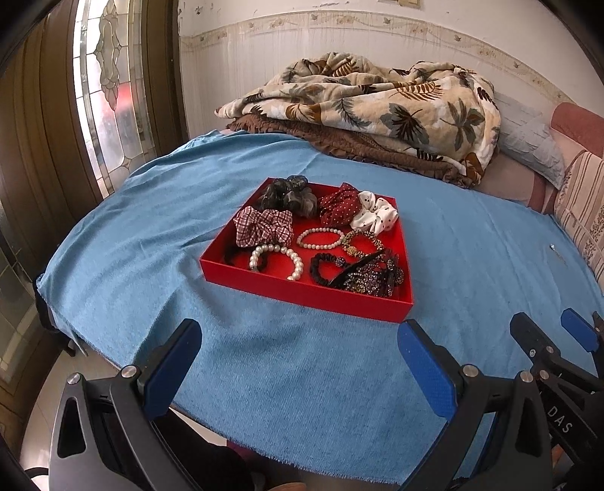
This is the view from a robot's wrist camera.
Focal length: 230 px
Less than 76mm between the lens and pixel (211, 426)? no
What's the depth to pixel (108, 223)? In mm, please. 359mm
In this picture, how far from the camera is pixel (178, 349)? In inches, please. 3.2in
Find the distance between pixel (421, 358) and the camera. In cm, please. 8.3cm
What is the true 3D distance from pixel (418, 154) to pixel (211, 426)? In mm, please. 725mm
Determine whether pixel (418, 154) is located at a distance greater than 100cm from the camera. no
